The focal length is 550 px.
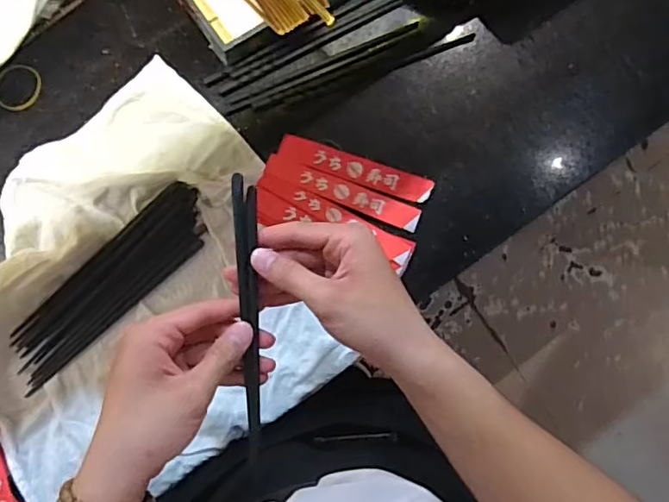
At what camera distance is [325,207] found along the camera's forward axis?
561 millimetres

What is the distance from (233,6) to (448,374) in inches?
17.09

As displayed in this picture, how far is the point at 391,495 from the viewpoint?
347 millimetres

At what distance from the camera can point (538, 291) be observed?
57.85 inches

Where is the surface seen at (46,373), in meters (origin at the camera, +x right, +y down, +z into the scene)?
(-0.275, 0.116, 0.522)

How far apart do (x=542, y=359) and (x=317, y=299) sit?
1268 mm

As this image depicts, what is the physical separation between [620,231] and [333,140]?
1219 mm

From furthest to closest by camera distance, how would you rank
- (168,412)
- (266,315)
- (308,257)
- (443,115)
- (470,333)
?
(470,333) → (443,115) → (266,315) → (308,257) → (168,412)

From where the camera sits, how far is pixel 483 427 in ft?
1.17

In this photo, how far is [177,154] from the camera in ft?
1.84

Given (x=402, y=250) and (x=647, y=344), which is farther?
(x=647, y=344)

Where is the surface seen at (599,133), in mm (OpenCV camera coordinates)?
(300, -133, 620)

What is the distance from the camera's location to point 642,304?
4.973 feet

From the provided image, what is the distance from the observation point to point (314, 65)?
0.61m

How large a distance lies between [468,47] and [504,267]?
3.047ft

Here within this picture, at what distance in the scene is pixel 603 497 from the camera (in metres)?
0.35

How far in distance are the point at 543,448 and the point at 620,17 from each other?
1.723 ft

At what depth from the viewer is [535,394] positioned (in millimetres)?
1442

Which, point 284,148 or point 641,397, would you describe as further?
point 641,397

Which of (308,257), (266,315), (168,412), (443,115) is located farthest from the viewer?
(443,115)

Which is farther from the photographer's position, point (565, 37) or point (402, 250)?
point (565, 37)

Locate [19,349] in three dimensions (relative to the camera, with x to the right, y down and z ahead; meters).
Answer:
(-0.299, 0.094, 0.519)

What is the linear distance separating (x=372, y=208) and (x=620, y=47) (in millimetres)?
354
